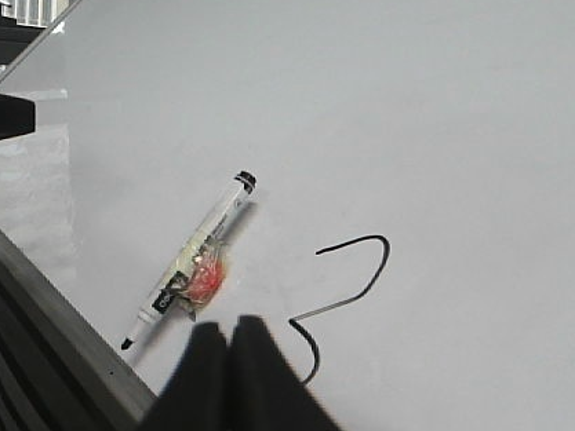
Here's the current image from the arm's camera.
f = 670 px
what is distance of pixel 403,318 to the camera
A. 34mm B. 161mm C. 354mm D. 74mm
C.
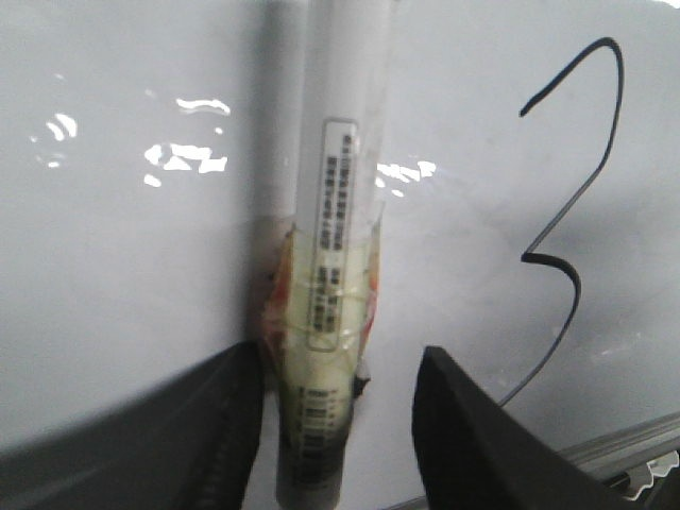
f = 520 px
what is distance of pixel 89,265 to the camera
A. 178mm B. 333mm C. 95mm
C.
